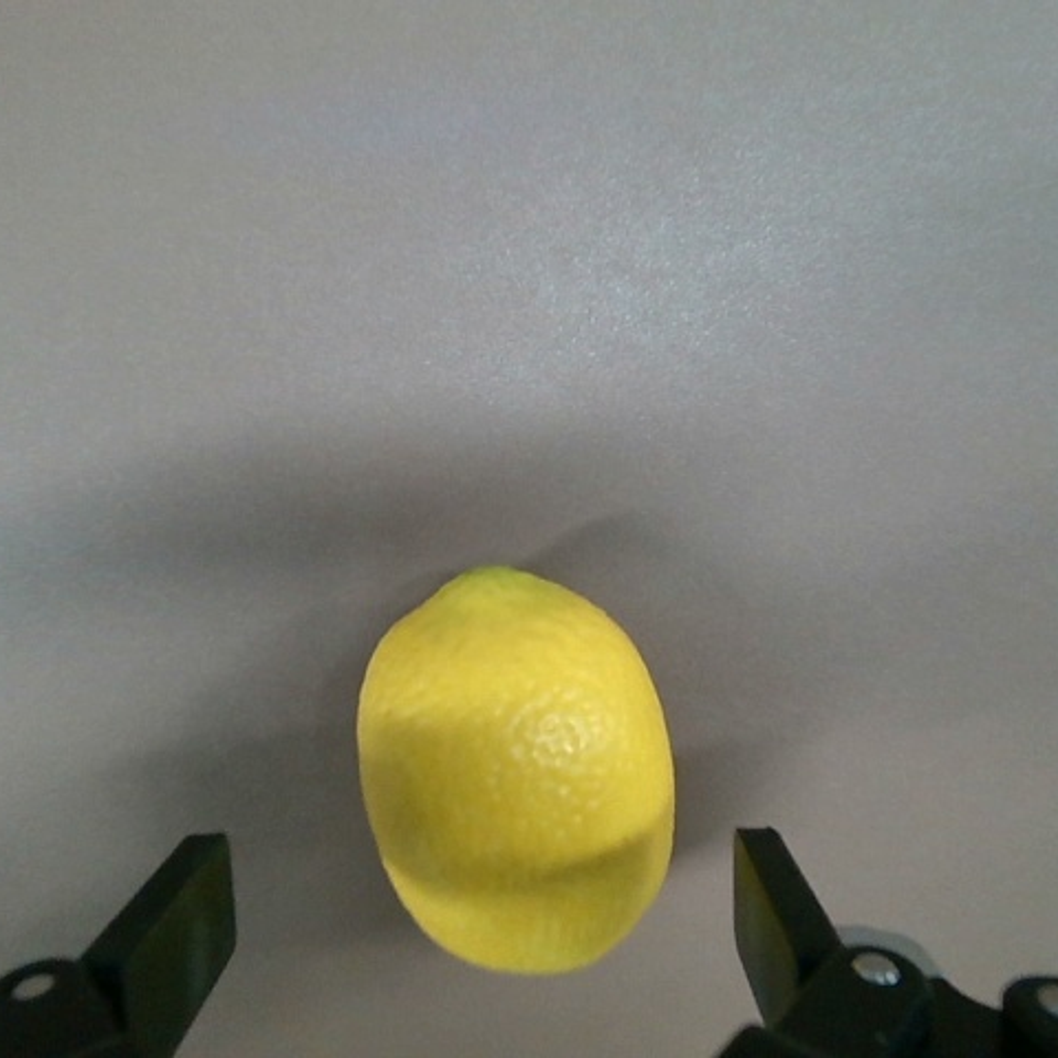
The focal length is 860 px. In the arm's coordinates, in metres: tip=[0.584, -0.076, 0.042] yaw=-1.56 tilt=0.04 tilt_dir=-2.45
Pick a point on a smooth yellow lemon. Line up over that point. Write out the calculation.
Smooth yellow lemon: pixel (519, 768)
Where the gripper would land: (484, 842)
Gap right in the picture ≈ 0.006 m
Gap up in the picture ≈ 0.016 m
Picture right, in the arm's axes = (cos(yaw), sin(yaw)) = (cos(-1.56), sin(-1.56)) = (0.011, -1.000)
Picture up, in the arm's axes = (-sin(yaw), cos(yaw)) = (1.000, 0.011)
Move = gap right · picture right + gap up · picture up = 0.006 · (0.011, -1.000) + 0.016 · (1.000, 0.011) = (0.016, -0.006) m
Target = tip + move = (0.584, -0.076) + (0.016, -0.006) = (0.600, -0.082) m
Length of the move = √(0.016² + (-0.006)²) = 0.017 m
Already lined up (within 0.02 m)? 0.017 < 0.02, so yes
